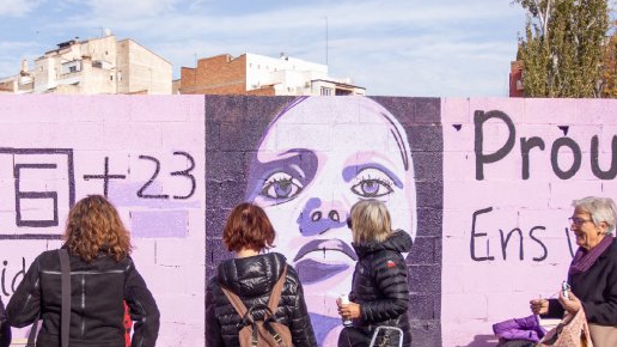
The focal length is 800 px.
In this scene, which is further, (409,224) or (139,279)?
(409,224)

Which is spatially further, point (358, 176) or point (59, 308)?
point (358, 176)

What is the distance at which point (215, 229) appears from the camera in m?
6.30

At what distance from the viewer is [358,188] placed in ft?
21.4

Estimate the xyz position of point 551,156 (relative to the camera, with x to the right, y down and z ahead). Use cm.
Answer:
(200, -14, 681)

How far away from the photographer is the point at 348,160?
21.5 feet

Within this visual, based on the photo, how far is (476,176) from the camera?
6.70 metres

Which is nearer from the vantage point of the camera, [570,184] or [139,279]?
[139,279]

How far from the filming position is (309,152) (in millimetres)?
6492

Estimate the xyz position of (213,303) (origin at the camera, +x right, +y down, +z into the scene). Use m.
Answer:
(-0.47, 0.64, 3.89)

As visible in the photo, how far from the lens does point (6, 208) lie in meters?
6.03

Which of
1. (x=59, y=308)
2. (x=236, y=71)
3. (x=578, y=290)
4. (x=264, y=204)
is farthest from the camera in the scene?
(x=236, y=71)

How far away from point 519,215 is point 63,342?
13.8ft

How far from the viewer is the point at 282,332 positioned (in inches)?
150

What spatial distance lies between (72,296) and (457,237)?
374 cm

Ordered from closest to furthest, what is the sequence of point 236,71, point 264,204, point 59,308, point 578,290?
point 59,308
point 578,290
point 264,204
point 236,71

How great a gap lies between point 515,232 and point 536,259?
275 millimetres

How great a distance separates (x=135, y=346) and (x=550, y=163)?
13.8 feet

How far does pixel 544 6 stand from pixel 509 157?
2035 centimetres

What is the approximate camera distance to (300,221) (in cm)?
645

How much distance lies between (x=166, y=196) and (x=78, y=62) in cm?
6247

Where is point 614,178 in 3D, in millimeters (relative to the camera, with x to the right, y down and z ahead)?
(2526, 52, 6888)

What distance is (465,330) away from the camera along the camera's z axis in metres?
6.62
